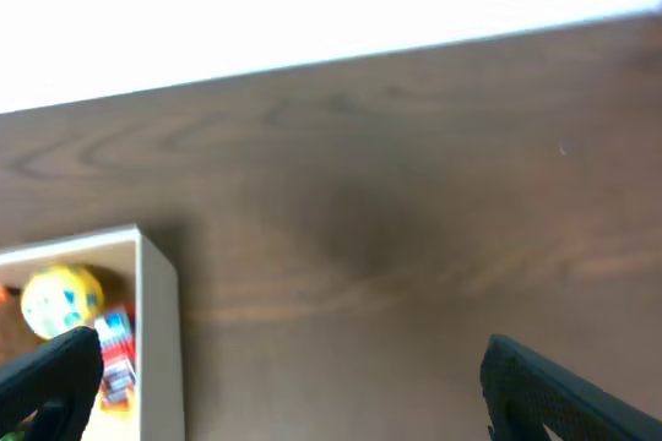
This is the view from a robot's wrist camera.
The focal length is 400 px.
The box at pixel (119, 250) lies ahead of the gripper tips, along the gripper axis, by 23.4 centimeters.
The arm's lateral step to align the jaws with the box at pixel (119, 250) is 14.8 centimeters left.
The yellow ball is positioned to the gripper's left.
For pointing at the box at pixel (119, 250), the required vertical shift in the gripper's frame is down.
